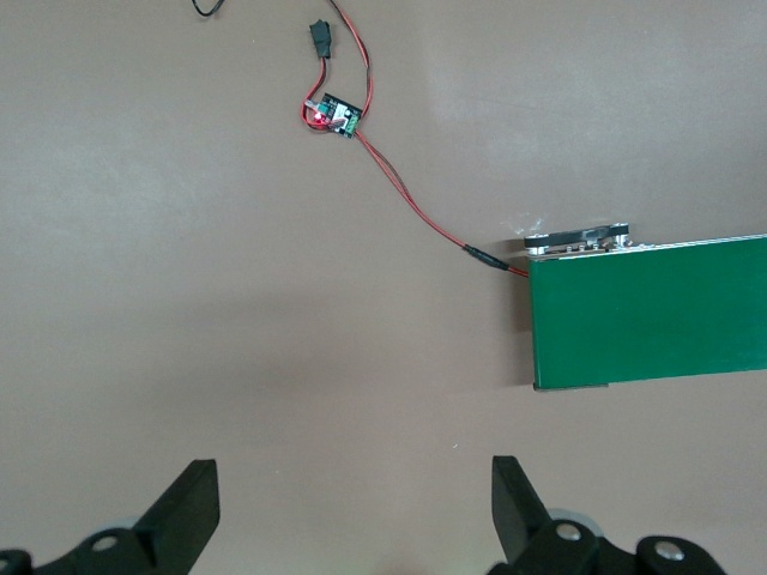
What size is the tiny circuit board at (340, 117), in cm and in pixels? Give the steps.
Actual span ~ 4.9 cm
Endpoints: (319, 107), (357, 125)
Span in the image = sqrt((357 - 319)**2 + (125 - 107)**2) = 42 px
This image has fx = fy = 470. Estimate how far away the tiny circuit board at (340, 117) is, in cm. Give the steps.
Distance = focal length * actual span / span in the image = 470 * 4.9 / 42 = 54.8 cm
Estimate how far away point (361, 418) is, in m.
0.622
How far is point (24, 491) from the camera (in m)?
0.669
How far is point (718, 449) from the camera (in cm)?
60.5
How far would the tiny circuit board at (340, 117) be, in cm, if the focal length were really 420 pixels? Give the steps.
Distance = focal length * actual span / span in the image = 420 * 4.9 / 42 = 49.0 cm
